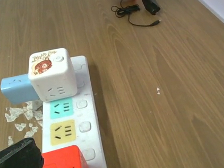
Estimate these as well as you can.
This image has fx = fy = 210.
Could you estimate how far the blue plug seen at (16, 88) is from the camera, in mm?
Around 293 millimetres.
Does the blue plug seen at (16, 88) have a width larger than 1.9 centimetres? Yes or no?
yes
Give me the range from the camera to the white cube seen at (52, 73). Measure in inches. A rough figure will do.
That's 11 inches.
